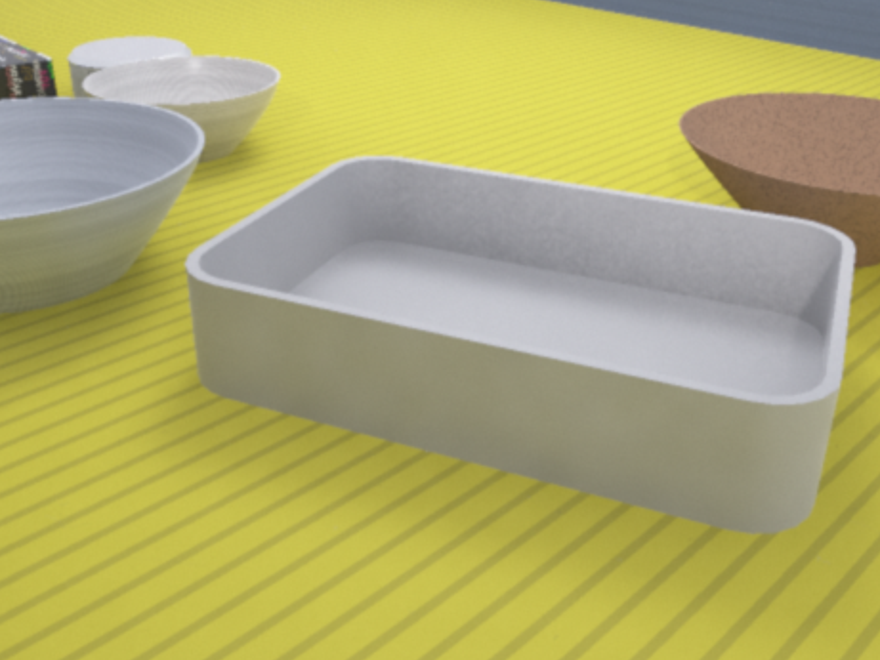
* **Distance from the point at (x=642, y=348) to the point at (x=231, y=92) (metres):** 0.36
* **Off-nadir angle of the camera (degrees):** 61
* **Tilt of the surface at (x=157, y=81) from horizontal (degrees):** 61
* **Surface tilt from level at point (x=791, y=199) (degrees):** 50
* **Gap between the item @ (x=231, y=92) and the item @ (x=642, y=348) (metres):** 0.13
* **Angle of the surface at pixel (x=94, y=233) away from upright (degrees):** 32
